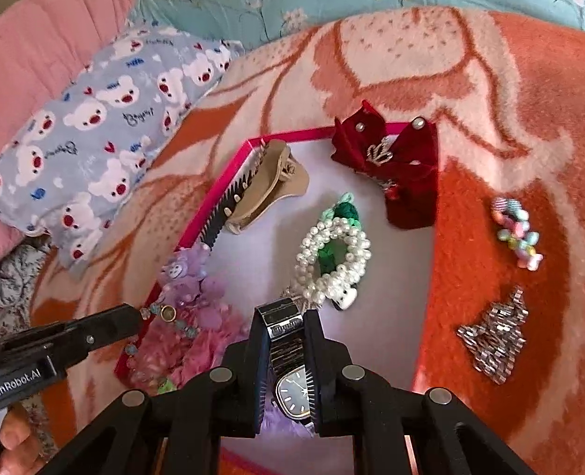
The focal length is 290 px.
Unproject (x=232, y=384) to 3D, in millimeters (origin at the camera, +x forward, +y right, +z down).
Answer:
(73, -17, 41)

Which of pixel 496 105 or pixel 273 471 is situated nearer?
pixel 273 471

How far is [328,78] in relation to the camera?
0.362 metres

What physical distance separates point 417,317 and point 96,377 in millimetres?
279

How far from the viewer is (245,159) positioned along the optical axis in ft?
1.049

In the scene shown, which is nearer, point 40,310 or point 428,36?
point 428,36

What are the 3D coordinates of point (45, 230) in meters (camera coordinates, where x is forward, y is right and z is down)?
(0.356, -0.415, -0.015)

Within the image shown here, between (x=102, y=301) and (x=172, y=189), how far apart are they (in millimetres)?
179

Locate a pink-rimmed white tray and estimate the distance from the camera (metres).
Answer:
(376, 213), 0.222 metres

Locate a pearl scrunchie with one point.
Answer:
(336, 255)

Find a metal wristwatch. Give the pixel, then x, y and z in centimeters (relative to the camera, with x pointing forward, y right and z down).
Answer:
(289,353), at (11.4, -0.1, 4.8)

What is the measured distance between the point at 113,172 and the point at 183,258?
304mm

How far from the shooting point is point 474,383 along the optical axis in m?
0.131

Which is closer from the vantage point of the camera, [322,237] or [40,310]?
[322,237]

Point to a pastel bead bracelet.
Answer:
(516, 232)

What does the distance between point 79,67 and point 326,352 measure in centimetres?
67.2

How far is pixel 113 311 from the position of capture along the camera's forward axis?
0.152 meters

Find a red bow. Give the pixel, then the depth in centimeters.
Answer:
[394, 161], 20.5 centimeters

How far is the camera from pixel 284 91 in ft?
1.292

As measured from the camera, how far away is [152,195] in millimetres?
392

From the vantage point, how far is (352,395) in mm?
70

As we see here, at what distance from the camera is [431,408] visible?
2.38 inches
